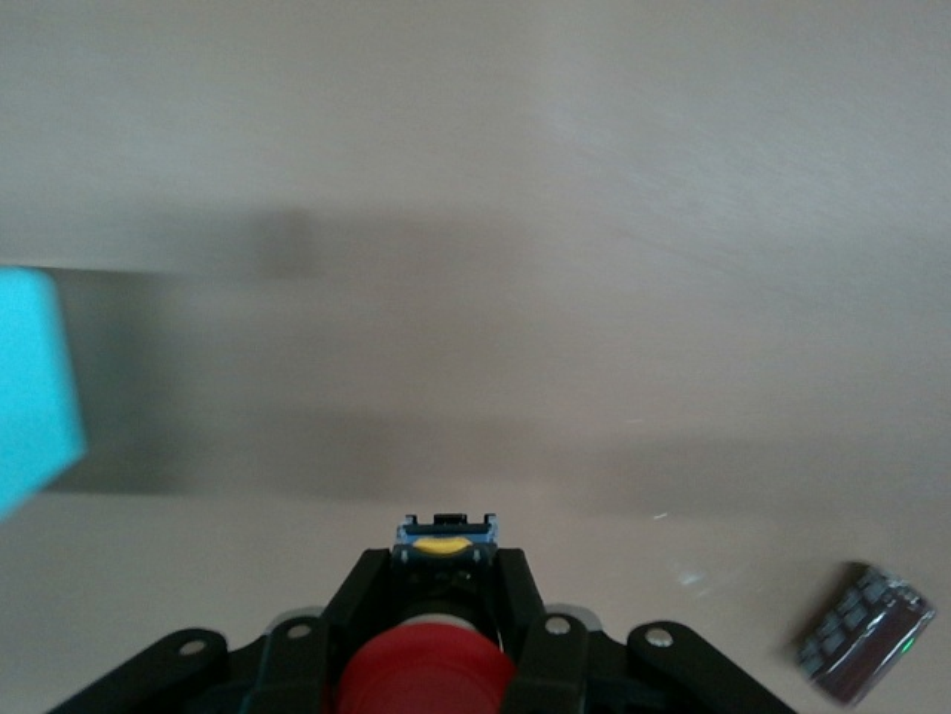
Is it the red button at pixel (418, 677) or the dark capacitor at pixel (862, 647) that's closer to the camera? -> red button
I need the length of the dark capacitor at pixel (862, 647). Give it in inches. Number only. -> 2.5
